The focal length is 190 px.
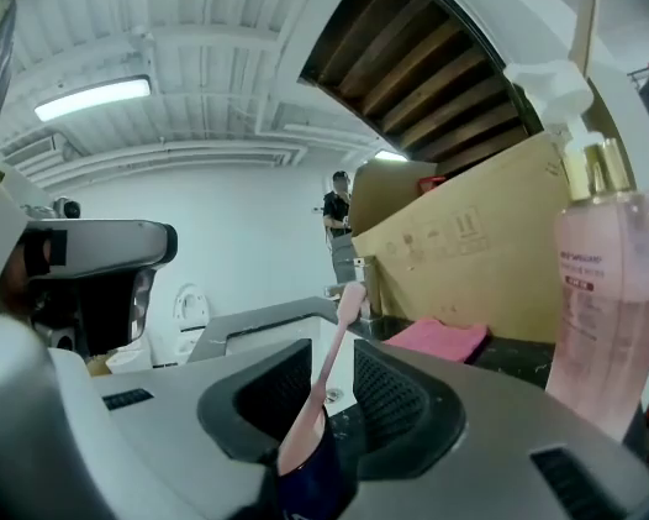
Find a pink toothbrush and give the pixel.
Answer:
[334,353]

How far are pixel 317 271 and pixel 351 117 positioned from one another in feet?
7.098

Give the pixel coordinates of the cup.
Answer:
(306, 489)

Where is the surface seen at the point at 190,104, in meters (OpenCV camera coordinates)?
(-1.490, -1.666, 1.407)

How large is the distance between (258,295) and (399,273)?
7.311 ft

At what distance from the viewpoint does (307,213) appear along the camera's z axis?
107.27 inches

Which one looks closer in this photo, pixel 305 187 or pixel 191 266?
pixel 191 266

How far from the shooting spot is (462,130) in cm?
132.9

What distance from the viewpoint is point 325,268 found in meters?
2.764

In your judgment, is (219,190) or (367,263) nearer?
(367,263)

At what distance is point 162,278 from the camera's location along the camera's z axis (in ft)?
6.100

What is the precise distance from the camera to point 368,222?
0.605m

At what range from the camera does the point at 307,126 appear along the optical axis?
76.50 inches

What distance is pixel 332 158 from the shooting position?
2968mm

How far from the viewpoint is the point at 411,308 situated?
40.3 cm

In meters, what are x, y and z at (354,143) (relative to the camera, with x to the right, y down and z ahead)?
(0.445, -1.734, 2.479)

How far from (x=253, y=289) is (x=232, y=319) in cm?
173.7

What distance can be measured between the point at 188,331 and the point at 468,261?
2486 millimetres

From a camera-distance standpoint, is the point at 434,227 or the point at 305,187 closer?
the point at 434,227
